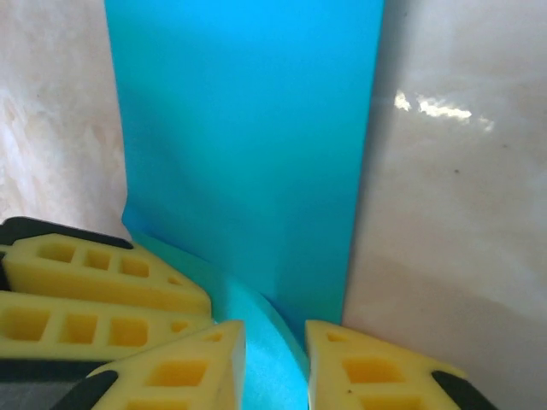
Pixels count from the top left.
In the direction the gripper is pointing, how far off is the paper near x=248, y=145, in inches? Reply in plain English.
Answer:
The remaining forward travel before the fingers are even with the paper near x=248, y=145 is 0.7in.
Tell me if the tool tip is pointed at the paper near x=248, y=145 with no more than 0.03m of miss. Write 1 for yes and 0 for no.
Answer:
0
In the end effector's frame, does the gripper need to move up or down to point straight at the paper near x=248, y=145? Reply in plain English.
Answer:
In the end effector's frame, pointing straight at the paper near x=248, y=145 requires the gripper to move up.
